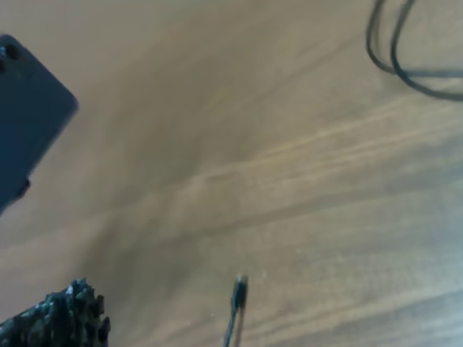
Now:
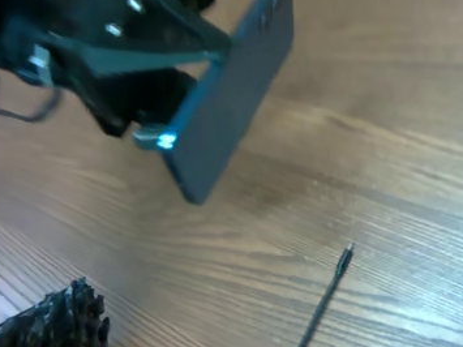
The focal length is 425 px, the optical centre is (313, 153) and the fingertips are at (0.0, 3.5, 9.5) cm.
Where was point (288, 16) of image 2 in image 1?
[36, 72]
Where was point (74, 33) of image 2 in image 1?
out of view
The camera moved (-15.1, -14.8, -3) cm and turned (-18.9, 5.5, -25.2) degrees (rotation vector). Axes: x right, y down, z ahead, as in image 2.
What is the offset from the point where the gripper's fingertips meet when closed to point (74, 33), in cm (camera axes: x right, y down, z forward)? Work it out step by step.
Match in image 1: out of view, so can't triangulate
Depth ≈ 22.1 cm
Right of the camera = (x - centre x) * depth / focal length = (74 - 313) * 22.1 / 425 = -12.4 cm
Down from the camera = (y - centre y) * depth / focal length = (33 - 153) * 22.1 / 425 = -6.2 cm
Offset = (right, down, depth) - fingertips = (-12.4, -6.2, 22.1) - (0.0, 3.5, 9.5) = (-12.4, -9.7, 12.6) cm
Between the fingers? no
